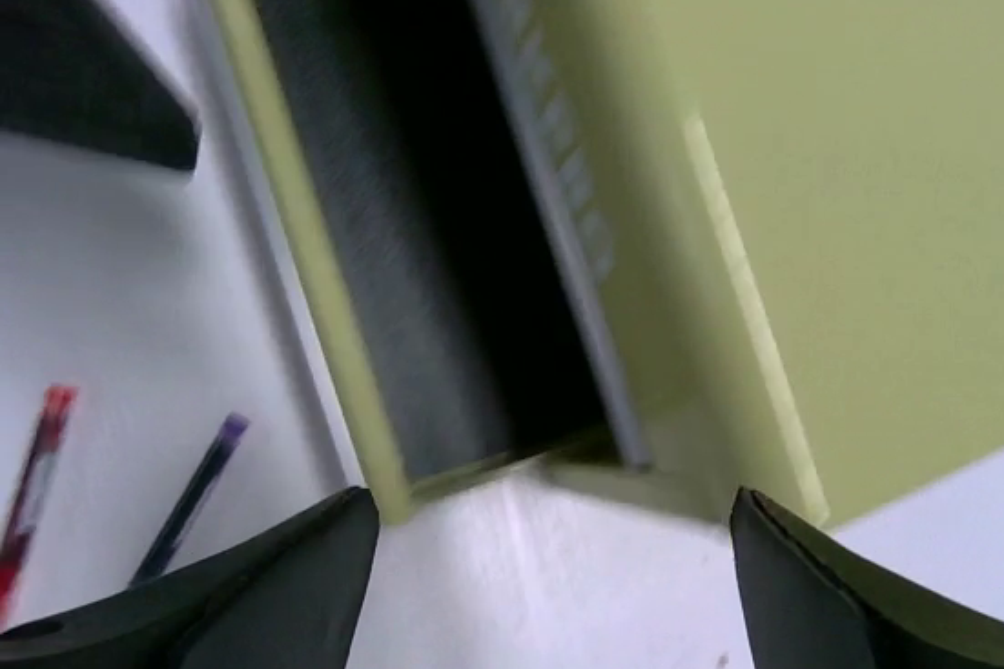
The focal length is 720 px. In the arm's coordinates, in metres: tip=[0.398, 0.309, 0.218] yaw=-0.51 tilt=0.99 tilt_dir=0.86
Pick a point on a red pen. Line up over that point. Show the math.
Red pen: at (26, 507)
Where the gripper would land: (455, 489)
Gap right in the image ~ -0.172 m
Gap up in the image ~ -0.009 m
Image right, in the arm's axes = (cos(yaw), sin(yaw)) = (cos(-0.51), sin(-0.51)) = (0.873, -0.488)
Image up, in the arm's axes = (-sin(yaw), cos(yaw)) = (0.488, 0.873)
Move = gap right * image right + gap up * image up = -0.172 * (0.873, -0.488) + (-0.009) * (0.488, 0.873) = (-0.155, 0.076) m
Goal = tip + move = (0.398, 0.309) + (-0.155, 0.076) = (0.243, 0.385) m
Length of the move = sqrt((-0.155)**2 + 0.076**2) = 0.173 m
Lined up to begin with (within 0.02 m)? 0.173 >= 0.02, so no
